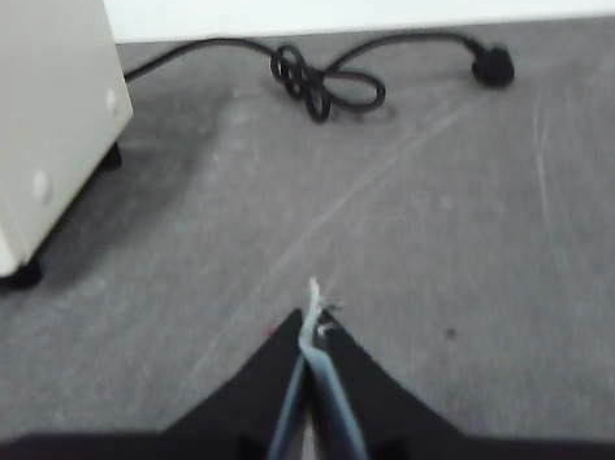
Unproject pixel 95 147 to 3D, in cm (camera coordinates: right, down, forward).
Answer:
(-14.6, -5.7, 40.4)

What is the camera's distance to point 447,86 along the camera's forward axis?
0.54 meters

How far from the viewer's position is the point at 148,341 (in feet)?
1.00

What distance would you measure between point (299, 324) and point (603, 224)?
0.947 feet

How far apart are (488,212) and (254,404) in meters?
0.31

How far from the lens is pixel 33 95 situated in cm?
32.6

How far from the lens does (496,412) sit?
249 mm

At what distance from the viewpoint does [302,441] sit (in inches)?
4.46

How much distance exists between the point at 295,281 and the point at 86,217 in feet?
0.55

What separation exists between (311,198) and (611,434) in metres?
0.23

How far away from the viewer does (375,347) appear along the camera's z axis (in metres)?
0.29

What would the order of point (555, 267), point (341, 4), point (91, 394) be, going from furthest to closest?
point (341, 4)
point (555, 267)
point (91, 394)

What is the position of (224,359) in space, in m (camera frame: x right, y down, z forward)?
(-0.041, 0.063, 0.289)

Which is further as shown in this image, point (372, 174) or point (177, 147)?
point (177, 147)

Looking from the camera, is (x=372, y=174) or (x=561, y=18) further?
(x=561, y=18)

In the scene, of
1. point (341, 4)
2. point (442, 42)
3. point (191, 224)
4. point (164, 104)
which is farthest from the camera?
point (341, 4)

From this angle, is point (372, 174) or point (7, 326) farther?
point (372, 174)

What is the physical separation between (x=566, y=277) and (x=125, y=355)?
0.23 m

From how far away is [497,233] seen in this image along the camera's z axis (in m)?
0.35

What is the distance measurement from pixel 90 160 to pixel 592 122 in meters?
0.38

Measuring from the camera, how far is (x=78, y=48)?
380mm

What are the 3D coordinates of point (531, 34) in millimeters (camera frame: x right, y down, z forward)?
(247, -216, 641)

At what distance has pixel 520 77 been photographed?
544 mm
